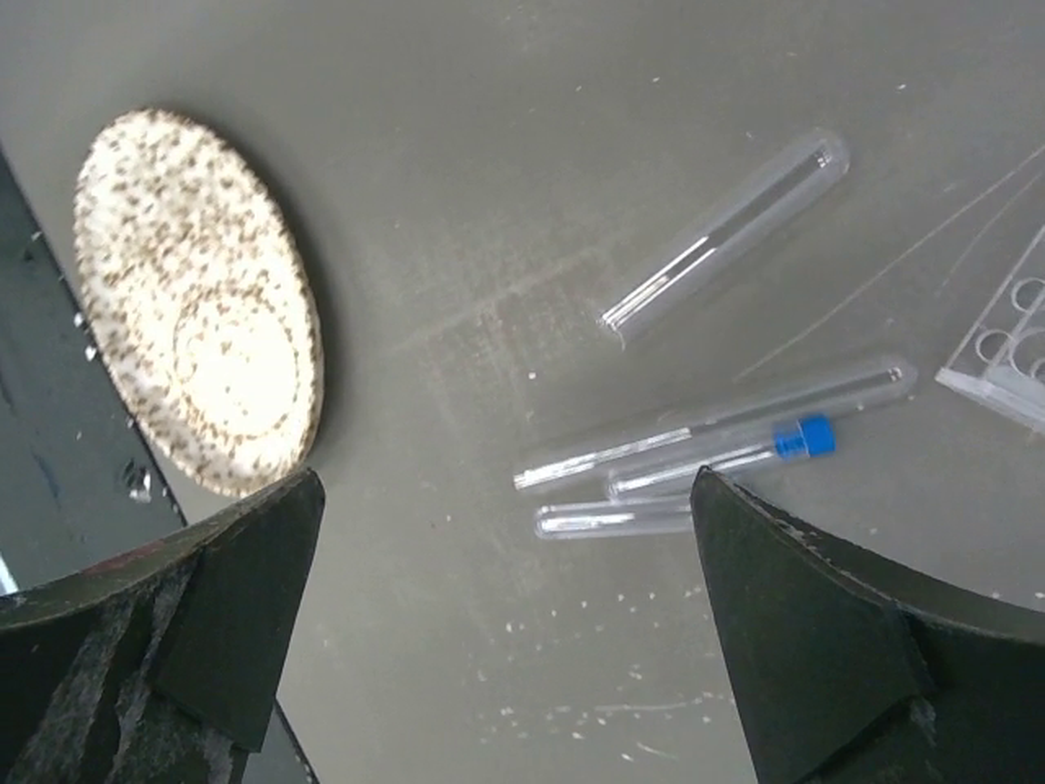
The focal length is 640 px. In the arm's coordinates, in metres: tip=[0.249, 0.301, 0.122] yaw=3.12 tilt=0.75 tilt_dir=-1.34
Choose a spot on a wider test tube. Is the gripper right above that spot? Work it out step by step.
Wider test tube: at (804, 172)
Spot straight below the gripper: (572, 408)
Error right in the image: about 0.080 m
Error up in the image: about 0.088 m
Image right, in the arm's axes = (cos(yaw), sin(yaw)) = (cos(3.12), sin(3.12)) = (-1.000, 0.022)
Image up, in the arm's axes = (-sin(yaw), cos(yaw)) = (-0.022, -1.000)
Move = error right * image right + error up * image up = 0.080 * (-1.000, 0.022) + 0.088 * (-0.022, -1.000) = (-0.082, -0.086) m
New position = tip + move = (0.249, 0.301) + (-0.082, -0.086) = (0.167, 0.215) m
Length of the move = sqrt((-0.082)^2 + (-0.086)^2) = 0.119 m
Lined up (within 0.02 m)? 0.119 >= 0.02, so no
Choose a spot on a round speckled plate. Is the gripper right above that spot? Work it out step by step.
Round speckled plate: at (198, 298)
Spot straight below the gripper: (572, 408)
Error right in the image: about -0.169 m
Error up in the image: about 0.042 m
Image right, in the arm's axes = (cos(yaw), sin(yaw)) = (cos(3.12), sin(3.12)) = (-1.000, 0.022)
Image up, in the arm's axes = (-sin(yaw), cos(yaw)) = (-0.022, -1.000)
Move = error right * image right + error up * image up = -0.169 * (-1.000, 0.022) + 0.042 * (-0.022, -1.000) = (0.168, -0.046) m
New position = tip + move = (0.249, 0.301) + (0.168, -0.046) = (0.417, 0.255) m
Length of the move = sqrt(0.168^2 + (-0.046)^2) = 0.174 m
Lined up (within 0.02 m)? 0.174 >= 0.02, so no
